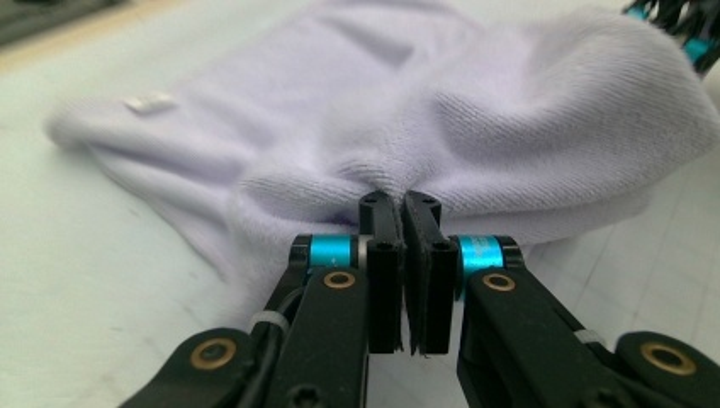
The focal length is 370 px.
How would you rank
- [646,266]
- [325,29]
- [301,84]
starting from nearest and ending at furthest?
[646,266]
[301,84]
[325,29]

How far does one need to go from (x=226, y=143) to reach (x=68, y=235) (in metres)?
0.099

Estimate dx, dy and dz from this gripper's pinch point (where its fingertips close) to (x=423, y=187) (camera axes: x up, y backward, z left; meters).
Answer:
(0.013, -0.012, -0.012)

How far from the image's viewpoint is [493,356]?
6.1 centimetres

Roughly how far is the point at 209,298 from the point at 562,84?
0.175 m

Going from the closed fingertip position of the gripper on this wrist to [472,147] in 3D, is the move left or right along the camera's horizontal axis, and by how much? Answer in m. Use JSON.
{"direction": "right", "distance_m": 0.030}

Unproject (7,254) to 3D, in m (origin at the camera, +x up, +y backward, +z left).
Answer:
(-0.026, -0.188, 0.181)

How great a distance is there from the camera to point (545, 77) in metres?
0.142

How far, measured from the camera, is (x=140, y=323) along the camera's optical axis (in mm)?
168

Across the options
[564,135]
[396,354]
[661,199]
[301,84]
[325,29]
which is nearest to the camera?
[564,135]

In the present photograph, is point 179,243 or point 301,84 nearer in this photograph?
point 179,243

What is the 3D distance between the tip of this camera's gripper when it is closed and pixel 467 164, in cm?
4.1

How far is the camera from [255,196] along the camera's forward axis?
12.5cm

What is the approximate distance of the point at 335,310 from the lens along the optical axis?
0.209 feet

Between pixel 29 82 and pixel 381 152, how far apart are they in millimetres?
306

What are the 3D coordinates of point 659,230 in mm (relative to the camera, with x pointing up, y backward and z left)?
(-15, -207, -170)

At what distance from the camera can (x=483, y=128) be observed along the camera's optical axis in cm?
12.5

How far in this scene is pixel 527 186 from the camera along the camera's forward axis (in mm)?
124

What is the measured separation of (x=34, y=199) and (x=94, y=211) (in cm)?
3.8

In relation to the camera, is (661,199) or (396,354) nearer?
(396,354)

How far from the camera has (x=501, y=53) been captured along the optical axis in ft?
0.535

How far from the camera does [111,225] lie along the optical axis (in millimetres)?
200

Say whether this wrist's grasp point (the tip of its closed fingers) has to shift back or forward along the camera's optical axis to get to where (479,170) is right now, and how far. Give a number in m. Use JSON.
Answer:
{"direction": "forward", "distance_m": 0.019}

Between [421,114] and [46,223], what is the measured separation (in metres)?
0.209

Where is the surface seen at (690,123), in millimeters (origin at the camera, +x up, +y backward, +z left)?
(25, -114, -103)

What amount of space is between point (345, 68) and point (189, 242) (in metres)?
0.176

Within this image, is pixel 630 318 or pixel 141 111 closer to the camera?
pixel 630 318
